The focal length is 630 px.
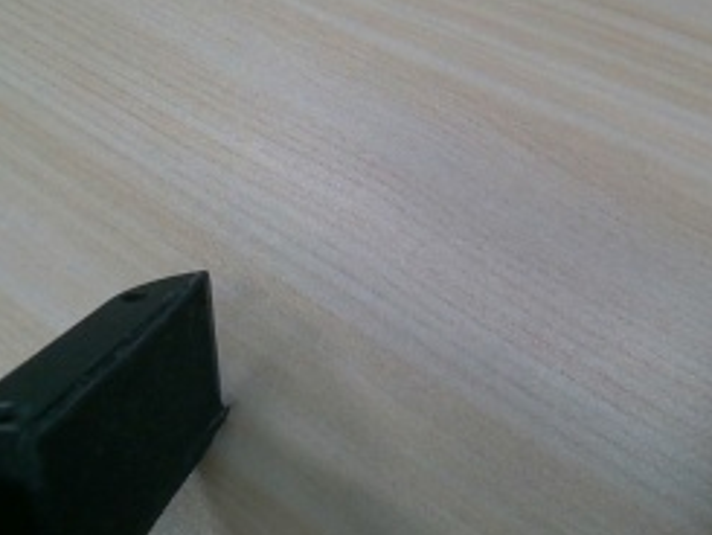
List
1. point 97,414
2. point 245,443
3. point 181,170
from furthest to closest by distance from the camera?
point 181,170
point 245,443
point 97,414

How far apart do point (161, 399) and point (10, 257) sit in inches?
2.53

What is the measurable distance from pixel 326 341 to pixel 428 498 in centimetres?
3.0

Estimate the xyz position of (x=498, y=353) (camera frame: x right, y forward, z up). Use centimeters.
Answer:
(2.4, 10.2, -1.4)

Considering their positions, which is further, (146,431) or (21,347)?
(21,347)

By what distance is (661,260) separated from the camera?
105mm

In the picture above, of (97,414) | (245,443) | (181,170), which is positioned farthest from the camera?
(181,170)

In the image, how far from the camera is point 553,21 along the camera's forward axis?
13.0 cm

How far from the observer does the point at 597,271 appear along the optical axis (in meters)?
0.10

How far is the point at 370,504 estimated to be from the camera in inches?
3.77

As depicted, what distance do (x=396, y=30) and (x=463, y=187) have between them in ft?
0.14

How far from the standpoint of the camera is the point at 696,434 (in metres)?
0.09

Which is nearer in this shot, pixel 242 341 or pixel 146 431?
pixel 146 431

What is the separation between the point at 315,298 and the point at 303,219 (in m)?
0.02

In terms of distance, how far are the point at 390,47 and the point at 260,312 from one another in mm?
62

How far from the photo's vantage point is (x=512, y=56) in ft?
0.42

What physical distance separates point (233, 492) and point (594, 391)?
5.8cm

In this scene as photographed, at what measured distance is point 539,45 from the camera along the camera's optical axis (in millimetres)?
128

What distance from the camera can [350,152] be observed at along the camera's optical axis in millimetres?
122

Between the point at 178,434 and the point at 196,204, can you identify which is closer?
the point at 178,434

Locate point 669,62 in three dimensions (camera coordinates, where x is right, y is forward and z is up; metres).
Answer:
(0.065, 0.122, 0.043)

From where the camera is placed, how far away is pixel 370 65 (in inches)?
5.16

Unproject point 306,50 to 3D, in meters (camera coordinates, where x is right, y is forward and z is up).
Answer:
(-0.010, 0.135, 0.046)
